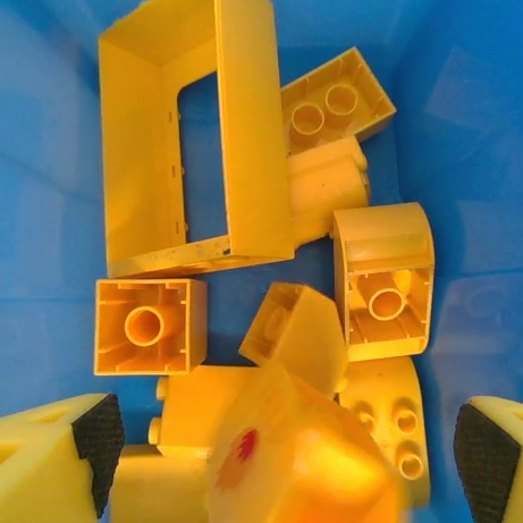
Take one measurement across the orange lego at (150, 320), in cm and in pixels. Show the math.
True span ≈ 3.2 cm
Edges: (150, 280), (150, 373)
Span in the image = 373 − 280 = 93 px
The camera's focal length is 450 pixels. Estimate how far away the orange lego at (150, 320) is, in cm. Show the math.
Depth = focal length × true span / span in the image = 450 × 3.2 / 93 = 15.5 cm
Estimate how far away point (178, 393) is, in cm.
16.7
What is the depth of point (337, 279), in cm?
16.4
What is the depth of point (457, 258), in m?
0.14
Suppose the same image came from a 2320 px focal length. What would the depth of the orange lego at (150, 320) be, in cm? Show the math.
Depth = focal length × true span / span in the image = 2320 × 3.2 / 93 = 79.8 cm
